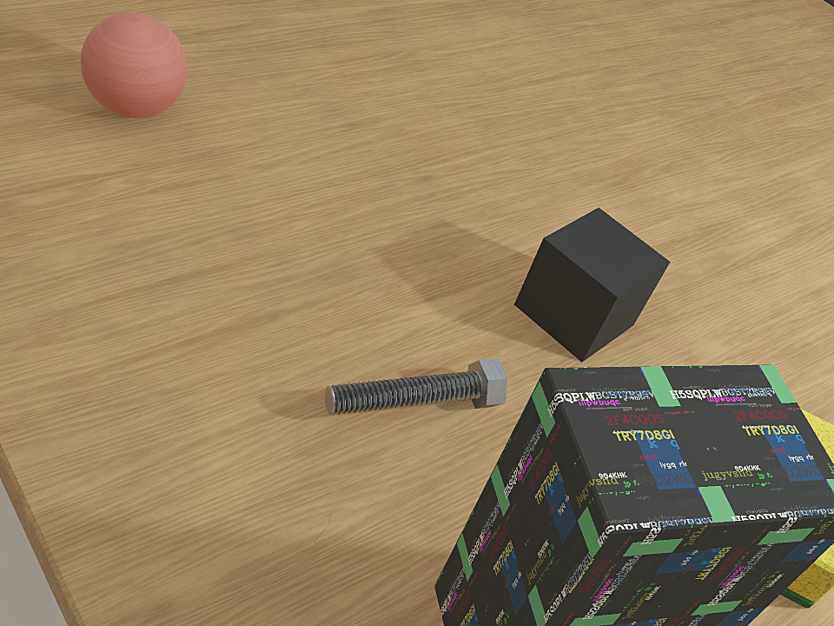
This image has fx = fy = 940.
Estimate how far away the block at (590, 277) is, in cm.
57.6
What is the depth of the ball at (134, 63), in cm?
58.2
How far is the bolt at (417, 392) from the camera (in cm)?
50.8
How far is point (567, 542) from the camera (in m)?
0.312
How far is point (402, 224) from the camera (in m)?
0.618
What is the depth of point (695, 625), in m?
0.361
